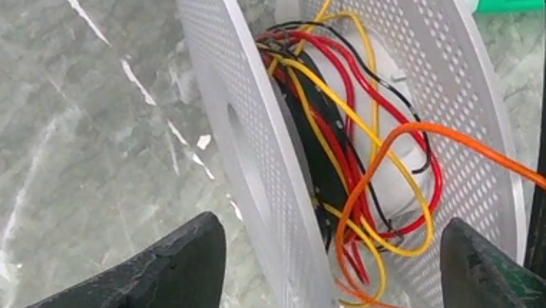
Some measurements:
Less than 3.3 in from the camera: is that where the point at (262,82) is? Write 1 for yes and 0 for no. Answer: 0
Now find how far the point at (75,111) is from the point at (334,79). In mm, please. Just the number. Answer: 180
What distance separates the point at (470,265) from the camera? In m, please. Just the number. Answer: 0.108
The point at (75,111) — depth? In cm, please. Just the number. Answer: 35.4
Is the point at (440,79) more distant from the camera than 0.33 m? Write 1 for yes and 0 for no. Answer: 0
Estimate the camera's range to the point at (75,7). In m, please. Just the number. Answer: 0.361
